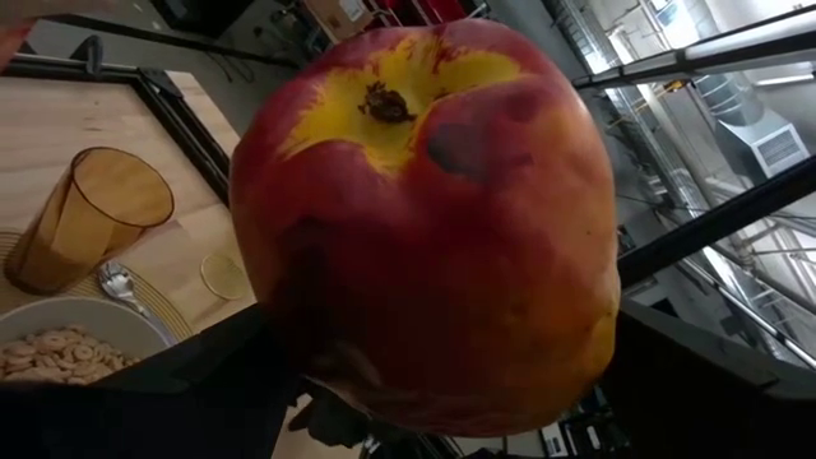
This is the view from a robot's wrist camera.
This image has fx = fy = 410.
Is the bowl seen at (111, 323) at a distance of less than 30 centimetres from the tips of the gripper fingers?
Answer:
No.
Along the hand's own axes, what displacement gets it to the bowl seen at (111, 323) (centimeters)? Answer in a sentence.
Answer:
You'd move 31.6 centimetres to the left, 17.3 centimetres down and 26.2 centimetres forward.
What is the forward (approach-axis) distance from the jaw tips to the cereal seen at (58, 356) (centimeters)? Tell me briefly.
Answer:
Approx. 20.4 centimetres.
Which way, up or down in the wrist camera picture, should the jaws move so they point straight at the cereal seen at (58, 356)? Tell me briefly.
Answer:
Down from the camera's view.
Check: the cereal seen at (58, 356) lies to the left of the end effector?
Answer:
Yes.
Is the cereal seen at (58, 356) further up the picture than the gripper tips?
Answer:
No.
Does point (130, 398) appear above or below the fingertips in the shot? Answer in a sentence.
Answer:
Point (130, 398) appears below the fingertips in the shot.
